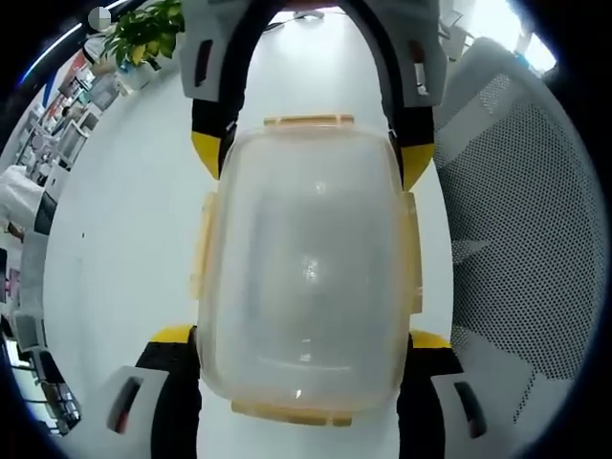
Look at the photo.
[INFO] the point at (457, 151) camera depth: 7.0 inches.
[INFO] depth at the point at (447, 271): 5.9 inches.
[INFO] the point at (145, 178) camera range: 9.1 inches.
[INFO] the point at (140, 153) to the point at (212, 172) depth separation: 5.1 inches.
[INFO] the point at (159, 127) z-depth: 10.6 inches.
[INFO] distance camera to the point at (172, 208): 8.0 inches.
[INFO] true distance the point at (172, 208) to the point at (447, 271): 11.8 inches.
